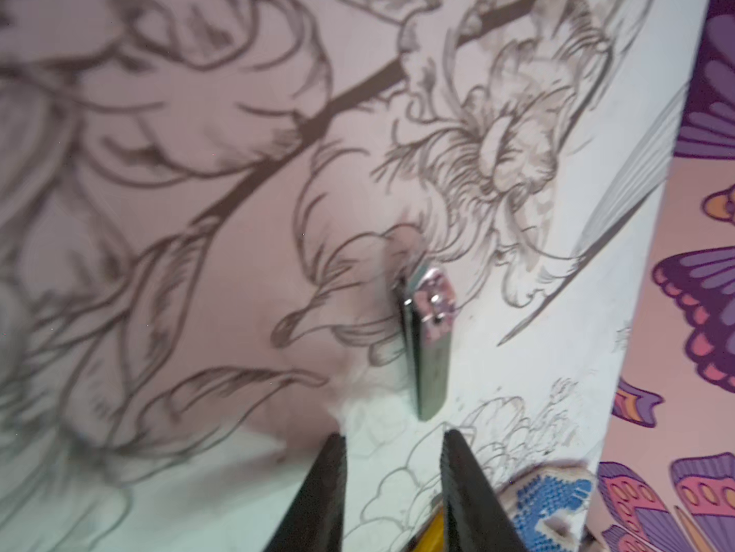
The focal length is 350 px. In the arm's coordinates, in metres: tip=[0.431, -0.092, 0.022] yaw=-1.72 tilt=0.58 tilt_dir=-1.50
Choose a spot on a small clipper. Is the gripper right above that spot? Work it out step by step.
Small clipper: at (427, 297)
Where the gripper would land: (379, 427)
Gap right in the image ≈ 0.010 m
Gap up in the image ≈ 0.041 m
Image right, in the arm's axes = (cos(yaw), sin(yaw)) = (cos(-1.72), sin(-1.72)) = (-0.149, -0.989)
Image up, in the arm's axes = (-sin(yaw), cos(yaw)) = (0.989, -0.149)
Move = gap right · image right + gap up · image up = 0.010 · (-0.149, -0.989) + 0.041 · (0.989, -0.149) = (0.039, -0.016) m
New position = tip + move = (0.431, -0.092) + (0.039, -0.016) = (0.470, -0.108) m
Distance to move = √(0.039² + (-0.016)²) = 0.042 m
Lined up (within 0.02 m)? 0.042 ≥ 0.02, so no
